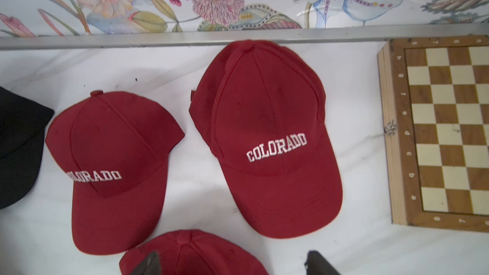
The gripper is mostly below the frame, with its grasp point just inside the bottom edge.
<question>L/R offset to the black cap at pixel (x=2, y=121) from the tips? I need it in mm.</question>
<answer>369 mm left or so.</answer>
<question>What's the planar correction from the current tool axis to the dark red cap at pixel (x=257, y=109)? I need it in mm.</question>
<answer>It's 27 mm right and 29 mm up.</answer>
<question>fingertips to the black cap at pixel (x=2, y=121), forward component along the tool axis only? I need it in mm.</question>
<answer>233 mm along the approach axis.</answer>
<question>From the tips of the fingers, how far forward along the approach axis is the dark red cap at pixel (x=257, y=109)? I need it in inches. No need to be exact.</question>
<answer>6 in more.</answer>
